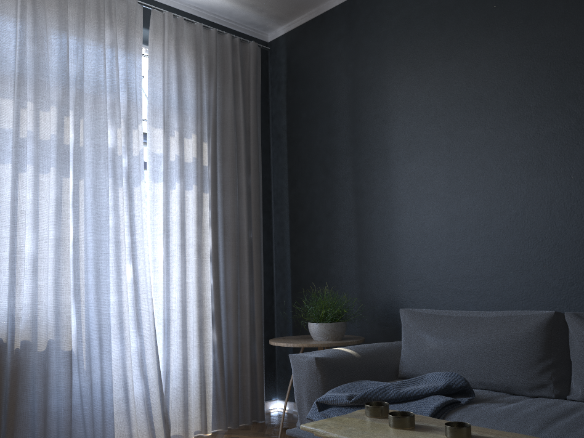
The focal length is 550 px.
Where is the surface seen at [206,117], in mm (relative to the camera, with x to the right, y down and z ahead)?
(-588, -695, 3756)

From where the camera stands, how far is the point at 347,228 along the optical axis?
148 inches

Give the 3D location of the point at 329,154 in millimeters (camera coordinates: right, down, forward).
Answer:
(268, -464, 3941)

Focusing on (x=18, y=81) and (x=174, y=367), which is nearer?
(x=18, y=81)

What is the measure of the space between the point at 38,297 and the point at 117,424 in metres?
0.85

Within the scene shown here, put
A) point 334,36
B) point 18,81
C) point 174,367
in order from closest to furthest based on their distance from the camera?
point 18,81, point 174,367, point 334,36

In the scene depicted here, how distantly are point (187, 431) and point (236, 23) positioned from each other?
3004 mm

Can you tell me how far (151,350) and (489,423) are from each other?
1991mm

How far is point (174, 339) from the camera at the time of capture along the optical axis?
3.40 m

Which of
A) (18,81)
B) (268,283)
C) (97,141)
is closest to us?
(18,81)

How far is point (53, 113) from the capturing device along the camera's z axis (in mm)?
3103

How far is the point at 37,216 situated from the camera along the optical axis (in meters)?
2.93

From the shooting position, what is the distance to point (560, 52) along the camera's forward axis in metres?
2.79

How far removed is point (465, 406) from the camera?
2253 mm

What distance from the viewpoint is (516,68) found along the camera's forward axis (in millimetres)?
2955

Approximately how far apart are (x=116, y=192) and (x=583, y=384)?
8.51ft

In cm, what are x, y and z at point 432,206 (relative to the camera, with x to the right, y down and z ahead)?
(84, -8, 328)

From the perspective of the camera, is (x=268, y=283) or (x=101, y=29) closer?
(x=101, y=29)

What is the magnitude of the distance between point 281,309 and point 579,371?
2.32 m

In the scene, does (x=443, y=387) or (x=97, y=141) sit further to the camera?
(x=97, y=141)

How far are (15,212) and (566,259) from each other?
281 cm

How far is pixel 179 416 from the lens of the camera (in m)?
3.41

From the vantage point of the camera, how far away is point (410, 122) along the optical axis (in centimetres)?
344
